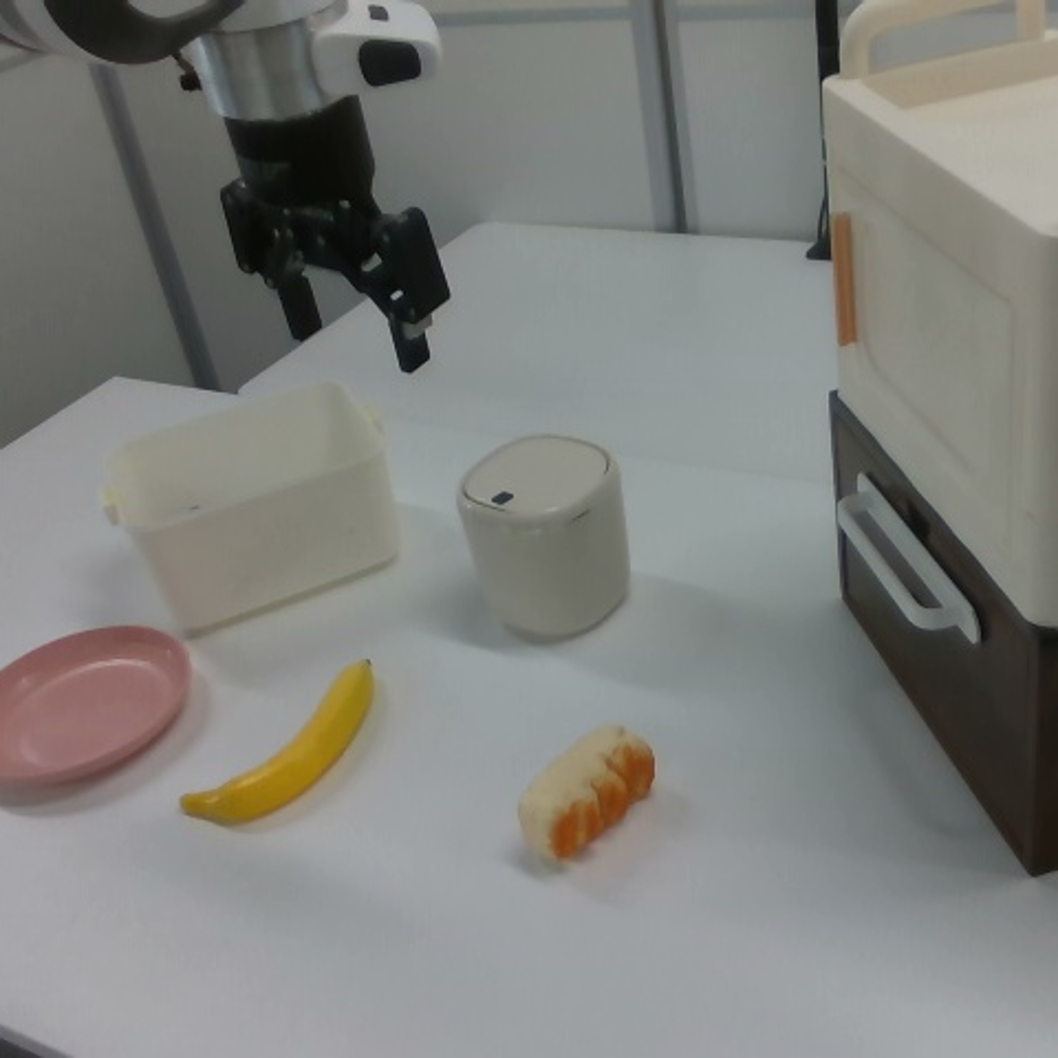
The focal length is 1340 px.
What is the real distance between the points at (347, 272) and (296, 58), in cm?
13.0
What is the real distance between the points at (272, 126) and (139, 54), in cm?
12.1
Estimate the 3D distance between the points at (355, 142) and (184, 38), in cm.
12.9
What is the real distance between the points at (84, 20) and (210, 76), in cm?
11.0
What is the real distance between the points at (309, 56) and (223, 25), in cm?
4.4
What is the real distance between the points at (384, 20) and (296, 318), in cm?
21.3
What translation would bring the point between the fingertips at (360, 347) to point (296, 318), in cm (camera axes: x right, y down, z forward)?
-4.2, -1.9, 0.5
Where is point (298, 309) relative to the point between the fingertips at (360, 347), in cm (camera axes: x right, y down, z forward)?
-4.1, -2.5, 0.5
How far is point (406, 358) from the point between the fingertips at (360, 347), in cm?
5.2
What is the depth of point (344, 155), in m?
0.74
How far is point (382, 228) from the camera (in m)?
0.75
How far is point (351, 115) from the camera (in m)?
0.74
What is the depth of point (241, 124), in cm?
74.1
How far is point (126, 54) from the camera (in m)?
0.62
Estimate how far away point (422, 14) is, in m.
0.74
